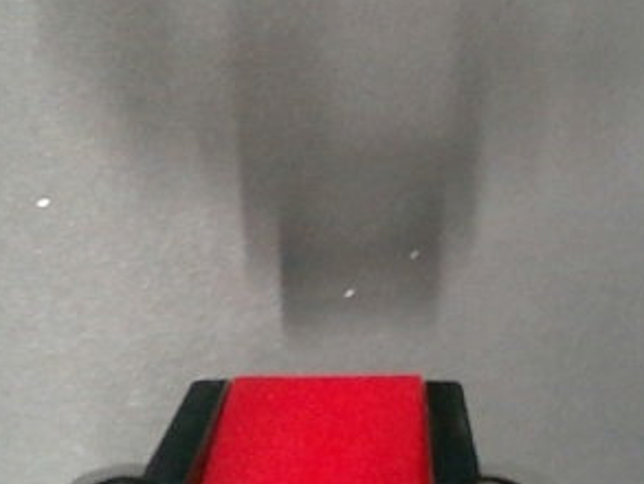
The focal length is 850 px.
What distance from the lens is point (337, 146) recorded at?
180mm

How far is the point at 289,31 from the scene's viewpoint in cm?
17.0

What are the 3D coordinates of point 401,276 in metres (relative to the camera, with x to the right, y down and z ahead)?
(0.018, 0.007, 0.193)

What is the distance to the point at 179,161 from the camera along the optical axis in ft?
0.586

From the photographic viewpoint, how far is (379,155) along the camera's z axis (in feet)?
0.595

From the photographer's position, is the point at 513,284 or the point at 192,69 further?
the point at 513,284

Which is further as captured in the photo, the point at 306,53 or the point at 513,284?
the point at 513,284

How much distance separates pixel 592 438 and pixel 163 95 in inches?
5.23

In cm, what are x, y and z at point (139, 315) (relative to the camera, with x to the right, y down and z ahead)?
(-4.0, 1.6, 19.1)

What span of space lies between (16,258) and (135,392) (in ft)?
0.133

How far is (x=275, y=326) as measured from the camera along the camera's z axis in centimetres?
19.5

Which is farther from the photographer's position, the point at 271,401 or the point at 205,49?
the point at 205,49

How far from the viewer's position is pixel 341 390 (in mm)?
150

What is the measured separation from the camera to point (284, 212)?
0.185 m

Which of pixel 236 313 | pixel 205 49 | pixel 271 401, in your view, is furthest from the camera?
pixel 236 313

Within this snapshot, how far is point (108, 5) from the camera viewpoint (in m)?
0.165

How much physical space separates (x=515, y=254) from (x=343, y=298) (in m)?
0.040

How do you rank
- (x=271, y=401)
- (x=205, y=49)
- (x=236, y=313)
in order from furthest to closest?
1. (x=236, y=313)
2. (x=205, y=49)
3. (x=271, y=401)

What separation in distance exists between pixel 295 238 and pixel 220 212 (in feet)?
0.056

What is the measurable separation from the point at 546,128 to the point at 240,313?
7.9 centimetres

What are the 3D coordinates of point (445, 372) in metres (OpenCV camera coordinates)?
(0.029, 0.030, 0.203)

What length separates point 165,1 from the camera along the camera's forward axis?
0.166 meters

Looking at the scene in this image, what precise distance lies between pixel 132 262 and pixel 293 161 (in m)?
0.041
